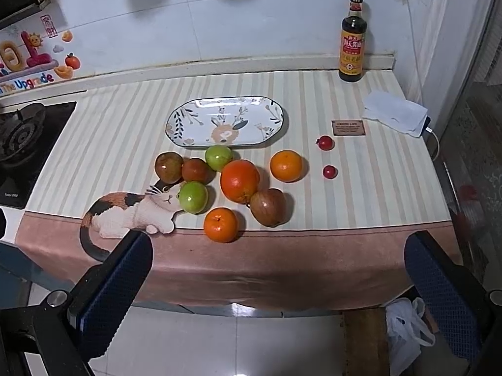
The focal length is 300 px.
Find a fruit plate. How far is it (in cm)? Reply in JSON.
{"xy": [237, 121], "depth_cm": 70.7}
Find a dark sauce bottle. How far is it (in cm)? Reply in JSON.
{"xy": [352, 34], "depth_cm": 68.3}
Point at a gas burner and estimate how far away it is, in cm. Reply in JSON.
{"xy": [16, 147], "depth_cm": 67.0}
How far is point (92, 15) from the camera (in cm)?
67.9
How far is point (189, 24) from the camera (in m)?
0.733
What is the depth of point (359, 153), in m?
0.632
